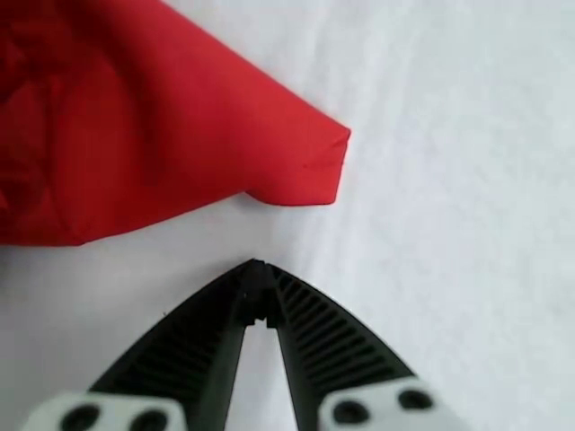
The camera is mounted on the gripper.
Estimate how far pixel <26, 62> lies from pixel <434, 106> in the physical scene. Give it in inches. ~4.6 inches
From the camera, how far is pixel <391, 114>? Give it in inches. ~4.7 inches
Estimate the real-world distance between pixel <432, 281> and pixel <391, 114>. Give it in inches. ~2.1 inches
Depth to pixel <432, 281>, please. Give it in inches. ~5.0 inches
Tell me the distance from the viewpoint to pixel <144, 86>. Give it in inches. ~4.4 inches
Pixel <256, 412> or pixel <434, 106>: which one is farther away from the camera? Pixel <256, 412>
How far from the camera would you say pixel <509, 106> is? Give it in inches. ~4.5 inches
